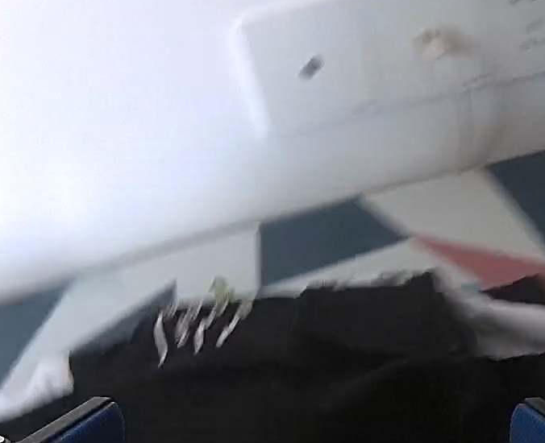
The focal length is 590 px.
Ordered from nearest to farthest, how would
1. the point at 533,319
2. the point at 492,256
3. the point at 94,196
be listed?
the point at 533,319 → the point at 492,256 → the point at 94,196

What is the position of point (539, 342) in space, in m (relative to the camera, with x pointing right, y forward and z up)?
(0.120, 0.250, -0.053)

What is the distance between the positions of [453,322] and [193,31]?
245 millimetres

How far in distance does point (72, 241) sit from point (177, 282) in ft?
0.338

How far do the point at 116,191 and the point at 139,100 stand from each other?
0.072 meters

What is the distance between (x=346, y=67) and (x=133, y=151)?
15.8 centimetres

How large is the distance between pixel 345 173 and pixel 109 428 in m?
0.343

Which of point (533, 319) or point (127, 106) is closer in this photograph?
point (533, 319)

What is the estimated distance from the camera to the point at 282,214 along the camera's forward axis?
1.458 feet

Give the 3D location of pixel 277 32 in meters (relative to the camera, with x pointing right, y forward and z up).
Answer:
(0.002, 0.386, 0.124)

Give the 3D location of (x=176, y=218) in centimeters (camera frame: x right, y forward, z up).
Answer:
(-7.2, 44.9, 0.2)

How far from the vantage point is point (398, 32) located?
0.391 meters

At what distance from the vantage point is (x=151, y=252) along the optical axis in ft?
1.465

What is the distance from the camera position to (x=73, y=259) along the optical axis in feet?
1.507

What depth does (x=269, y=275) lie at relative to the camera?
0.390 meters

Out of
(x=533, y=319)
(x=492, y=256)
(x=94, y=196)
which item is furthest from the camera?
(x=94, y=196)

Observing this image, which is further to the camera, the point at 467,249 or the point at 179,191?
the point at 179,191

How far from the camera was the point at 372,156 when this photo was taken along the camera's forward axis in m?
0.436

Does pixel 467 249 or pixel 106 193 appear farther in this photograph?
pixel 106 193

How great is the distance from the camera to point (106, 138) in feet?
1.352

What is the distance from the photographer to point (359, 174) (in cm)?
44.2

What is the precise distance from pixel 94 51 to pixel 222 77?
88 millimetres

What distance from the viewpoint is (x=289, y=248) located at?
409mm
